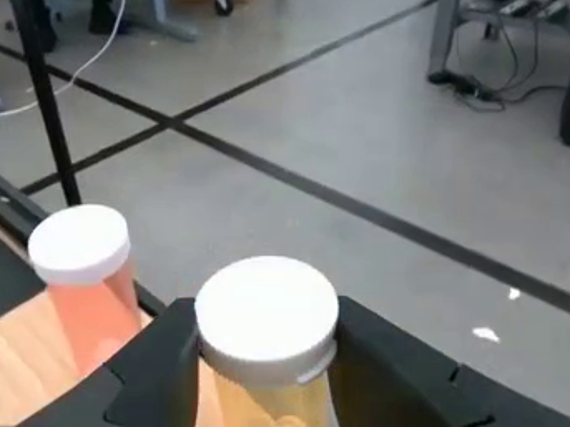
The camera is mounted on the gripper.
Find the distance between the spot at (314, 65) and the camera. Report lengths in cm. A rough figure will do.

It's roughly 271 cm from the lens.

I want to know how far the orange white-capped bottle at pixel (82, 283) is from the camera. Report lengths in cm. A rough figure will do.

13 cm or so.

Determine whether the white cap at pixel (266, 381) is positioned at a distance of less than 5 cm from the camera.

no

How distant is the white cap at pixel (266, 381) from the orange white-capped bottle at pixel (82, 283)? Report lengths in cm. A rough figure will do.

6 cm

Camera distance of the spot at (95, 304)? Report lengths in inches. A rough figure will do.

Its depth is about 6 in.

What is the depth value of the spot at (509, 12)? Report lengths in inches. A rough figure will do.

About 95 in.

